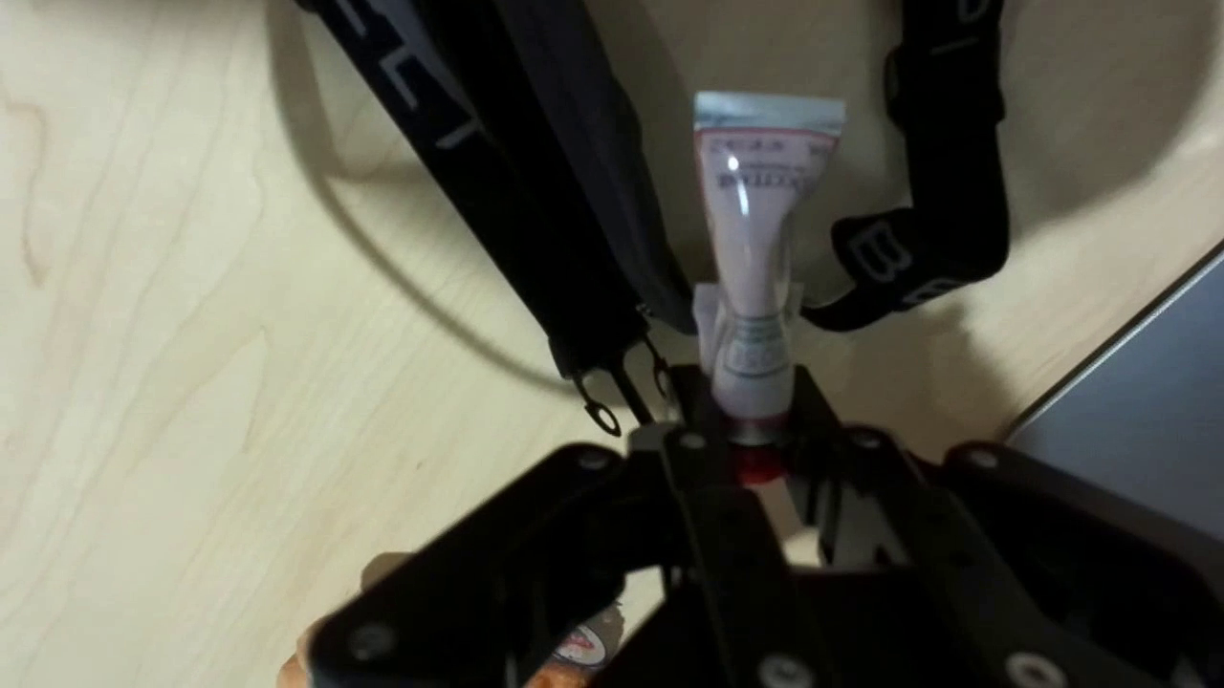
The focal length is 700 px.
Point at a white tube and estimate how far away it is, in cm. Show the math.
Position in the image: (767, 137)
Endpoints: (754, 442), (770, 96)
Apparent size = √((770 - 754)² + (442 - 96)²) = 346 px
True size ≈ 7.0 cm
Depth = focal length · true size / apparent size = 700 · 7.0 / 346 = 14.2 cm
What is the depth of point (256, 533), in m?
0.280
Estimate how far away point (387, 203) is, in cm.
21.3
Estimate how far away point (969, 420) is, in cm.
28.6
